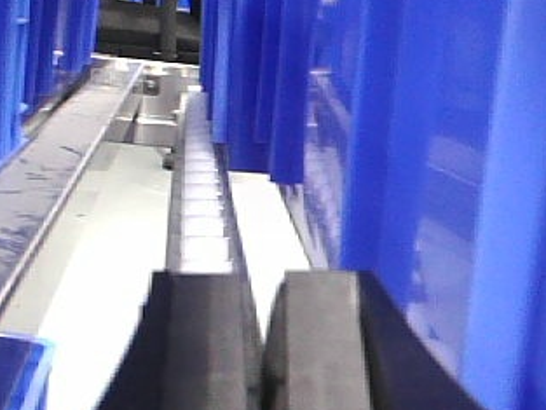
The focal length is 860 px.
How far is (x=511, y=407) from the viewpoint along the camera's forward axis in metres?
0.150

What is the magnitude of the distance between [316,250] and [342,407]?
11.39 inches

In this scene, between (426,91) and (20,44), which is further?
(20,44)

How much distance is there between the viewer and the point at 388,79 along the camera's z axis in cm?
24.1

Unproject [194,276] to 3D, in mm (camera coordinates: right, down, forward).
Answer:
(-10, 9, 110)

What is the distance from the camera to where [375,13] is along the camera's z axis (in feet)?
0.773

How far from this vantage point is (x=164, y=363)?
0.092 meters

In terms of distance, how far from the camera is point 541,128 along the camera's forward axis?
0.137 metres

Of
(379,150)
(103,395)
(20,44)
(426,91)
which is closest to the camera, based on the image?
(103,395)

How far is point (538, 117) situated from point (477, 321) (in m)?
0.036

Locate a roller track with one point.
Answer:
(201, 189)

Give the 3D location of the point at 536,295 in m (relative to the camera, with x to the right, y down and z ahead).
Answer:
(0.042, 0.014, 0.143)

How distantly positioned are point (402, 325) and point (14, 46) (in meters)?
0.432

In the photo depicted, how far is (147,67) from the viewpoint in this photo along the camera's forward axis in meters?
1.054

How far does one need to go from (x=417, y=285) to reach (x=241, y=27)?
36.5 centimetres

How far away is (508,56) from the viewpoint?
13.6 cm

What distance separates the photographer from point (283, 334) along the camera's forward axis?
0.100 metres

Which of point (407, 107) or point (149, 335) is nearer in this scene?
point (149, 335)
